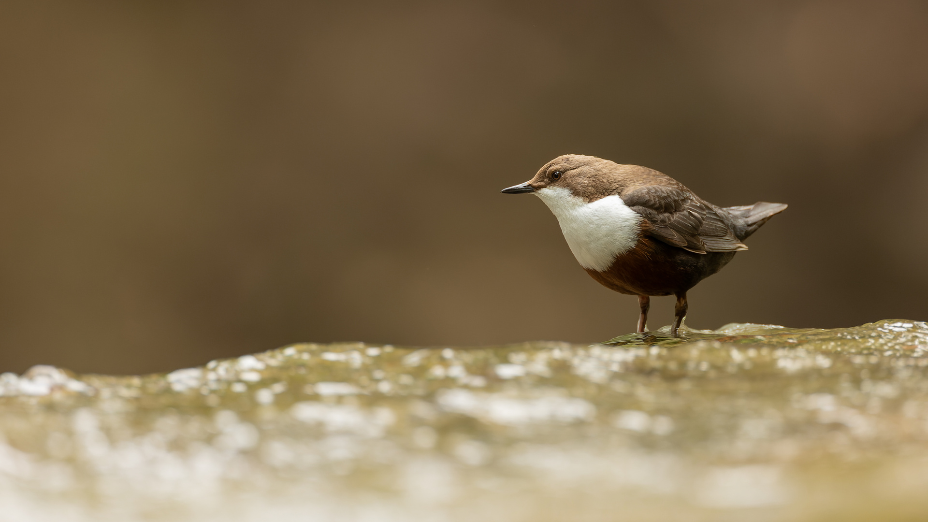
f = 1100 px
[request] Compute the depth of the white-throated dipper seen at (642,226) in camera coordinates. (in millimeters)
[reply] 612 mm
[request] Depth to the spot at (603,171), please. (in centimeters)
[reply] 63.8 cm
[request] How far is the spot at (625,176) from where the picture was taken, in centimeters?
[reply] 63.9 cm
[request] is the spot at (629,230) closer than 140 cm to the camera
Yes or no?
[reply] Yes
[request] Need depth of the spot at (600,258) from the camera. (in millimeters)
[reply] 618 mm
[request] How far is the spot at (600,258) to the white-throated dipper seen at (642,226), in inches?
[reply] 1.2 in
